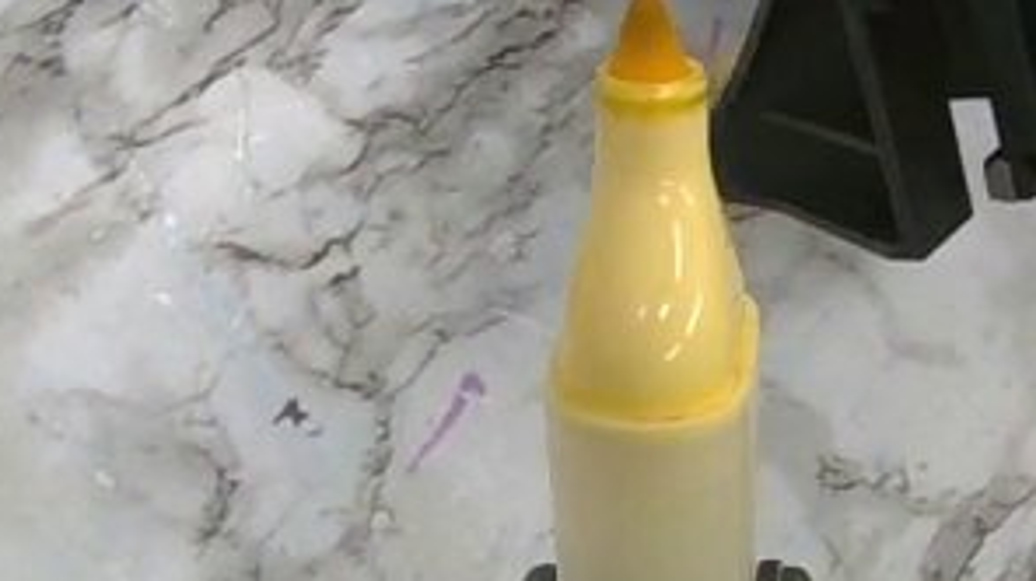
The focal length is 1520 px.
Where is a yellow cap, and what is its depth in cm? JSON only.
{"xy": [663, 327], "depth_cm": 9.8}
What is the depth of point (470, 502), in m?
0.325
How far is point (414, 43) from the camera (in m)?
0.331
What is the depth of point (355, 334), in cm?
31.5
